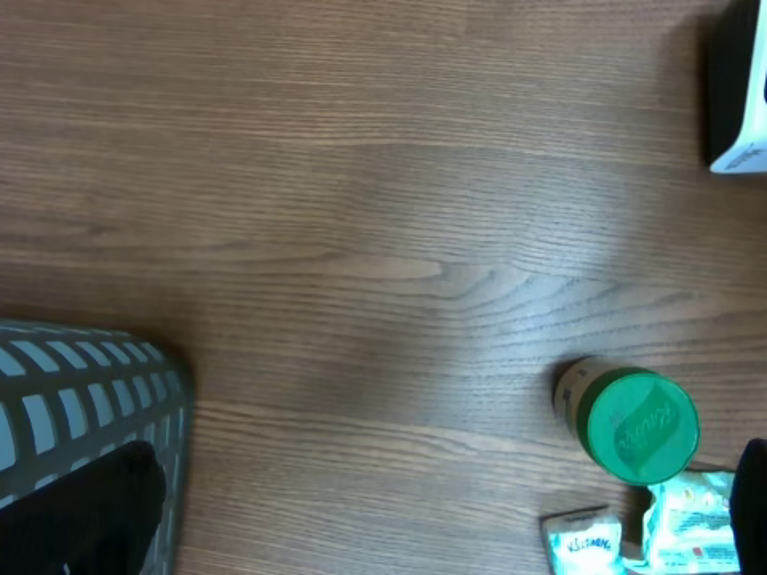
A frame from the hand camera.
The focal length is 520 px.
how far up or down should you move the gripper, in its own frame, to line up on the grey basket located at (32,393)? down: 2.1 in
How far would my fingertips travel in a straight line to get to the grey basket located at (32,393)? 7.2 in
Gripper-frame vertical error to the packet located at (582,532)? down: 9.2 in
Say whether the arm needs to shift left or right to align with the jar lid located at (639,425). right
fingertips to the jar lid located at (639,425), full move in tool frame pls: right: 5.1 in, down: 5.1 in, forward: 6.4 in
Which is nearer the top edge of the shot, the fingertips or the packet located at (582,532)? the fingertips
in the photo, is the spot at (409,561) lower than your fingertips yes
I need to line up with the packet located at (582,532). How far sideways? right: 4.5 in
